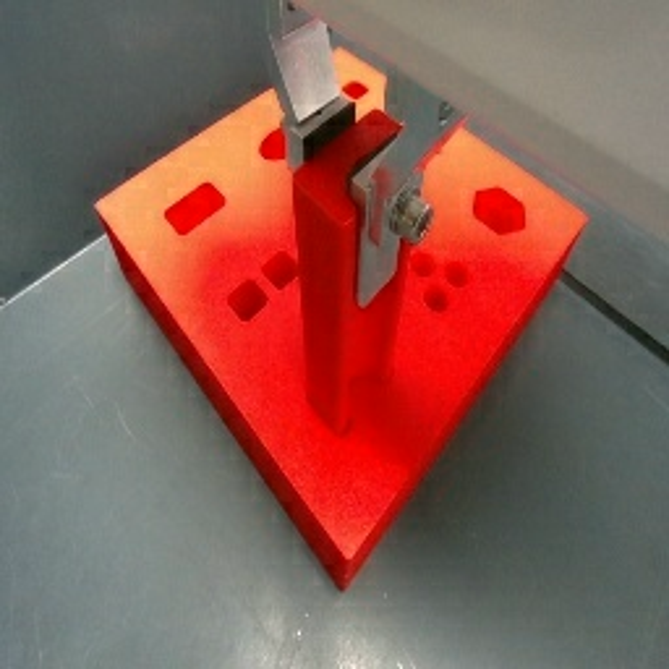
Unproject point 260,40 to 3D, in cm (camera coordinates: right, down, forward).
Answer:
(-6.0, -19.7, 36.2)

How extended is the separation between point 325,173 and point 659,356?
0.276 metres

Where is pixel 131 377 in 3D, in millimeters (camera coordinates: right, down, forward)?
(-127, 21, 263)

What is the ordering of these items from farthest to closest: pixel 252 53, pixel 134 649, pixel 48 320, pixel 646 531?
pixel 252 53 > pixel 48 320 > pixel 646 531 > pixel 134 649

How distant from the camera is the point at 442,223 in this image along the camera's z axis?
259 millimetres

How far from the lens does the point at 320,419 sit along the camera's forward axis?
197 millimetres

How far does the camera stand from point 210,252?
0.245 m

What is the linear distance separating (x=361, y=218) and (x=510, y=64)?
0.062 metres

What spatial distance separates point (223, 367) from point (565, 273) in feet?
0.826

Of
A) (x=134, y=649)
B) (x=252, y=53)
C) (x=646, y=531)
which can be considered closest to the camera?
(x=134, y=649)

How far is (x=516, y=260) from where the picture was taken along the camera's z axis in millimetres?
246

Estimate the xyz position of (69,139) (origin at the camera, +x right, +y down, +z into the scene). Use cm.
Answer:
(-18.3, -10.4, 28.6)

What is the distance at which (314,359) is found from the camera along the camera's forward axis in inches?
6.82

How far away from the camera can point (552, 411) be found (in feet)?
0.841

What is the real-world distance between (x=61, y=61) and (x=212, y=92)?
0.114m

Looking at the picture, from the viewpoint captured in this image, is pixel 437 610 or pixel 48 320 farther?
pixel 48 320

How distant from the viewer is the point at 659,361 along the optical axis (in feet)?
0.898

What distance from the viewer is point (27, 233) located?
28.5 centimetres

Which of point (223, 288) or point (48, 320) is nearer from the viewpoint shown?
point (223, 288)

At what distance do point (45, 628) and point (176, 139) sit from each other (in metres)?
0.271

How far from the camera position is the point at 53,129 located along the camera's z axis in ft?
0.912

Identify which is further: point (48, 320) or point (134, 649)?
point (48, 320)

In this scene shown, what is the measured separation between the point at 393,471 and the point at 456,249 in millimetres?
117
